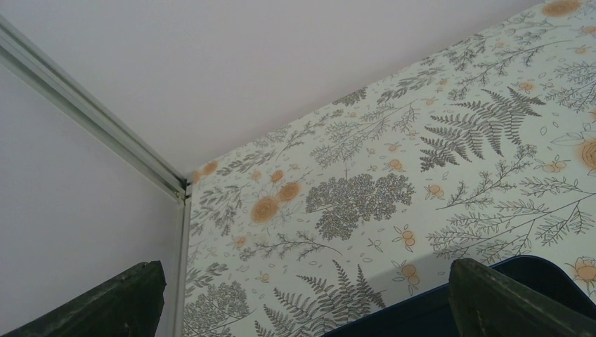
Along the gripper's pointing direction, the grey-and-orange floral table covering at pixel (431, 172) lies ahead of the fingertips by 0.237 m.
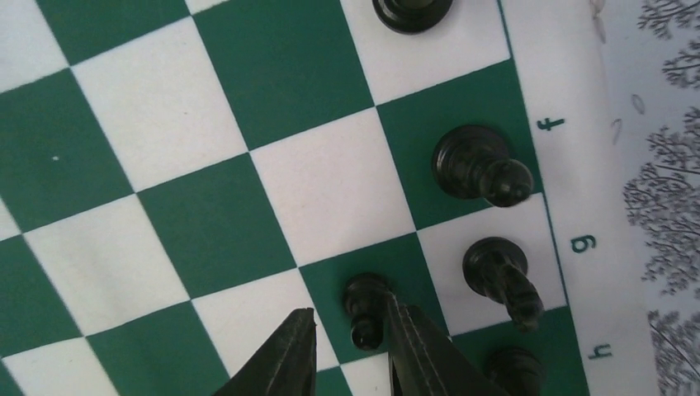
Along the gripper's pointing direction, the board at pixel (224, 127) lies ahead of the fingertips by 0.024 m.
